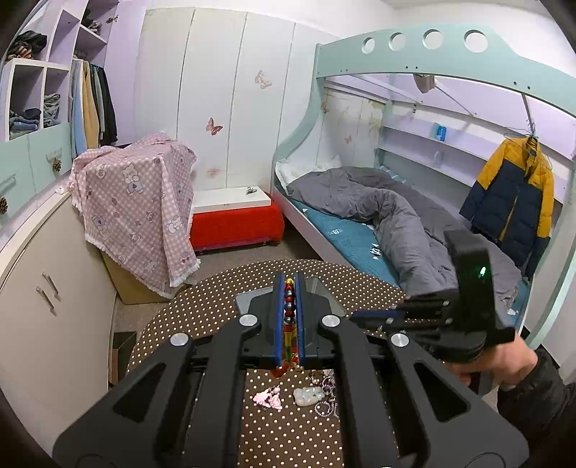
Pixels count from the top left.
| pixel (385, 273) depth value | 0.92 m |
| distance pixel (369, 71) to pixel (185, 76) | 1.20 m |
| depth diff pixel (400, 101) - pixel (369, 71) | 0.76 m |
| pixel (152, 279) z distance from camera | 0.95 m |
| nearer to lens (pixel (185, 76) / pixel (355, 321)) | pixel (355, 321) |
